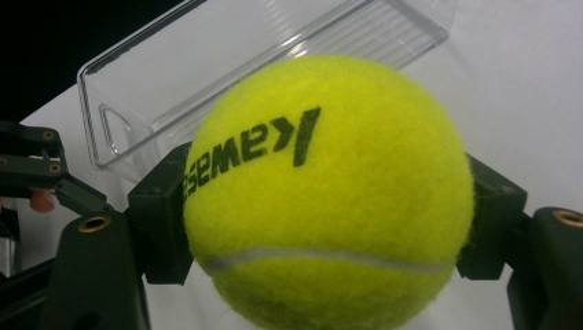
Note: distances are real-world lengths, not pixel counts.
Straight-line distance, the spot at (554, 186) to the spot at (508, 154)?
Looks like 28 millimetres.
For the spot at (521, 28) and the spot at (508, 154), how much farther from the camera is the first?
Roughly 36 millimetres farther from the camera.
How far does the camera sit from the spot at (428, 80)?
Its depth is about 220 millimetres.
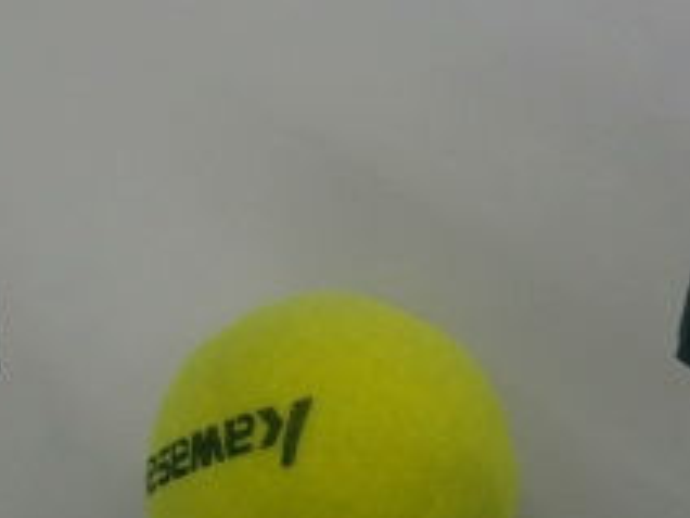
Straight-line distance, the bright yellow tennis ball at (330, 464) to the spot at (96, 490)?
Looks like 91 millimetres.
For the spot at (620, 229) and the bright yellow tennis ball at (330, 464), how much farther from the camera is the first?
Roughly 76 millimetres farther from the camera.
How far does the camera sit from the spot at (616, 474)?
Its depth is about 159 millimetres.
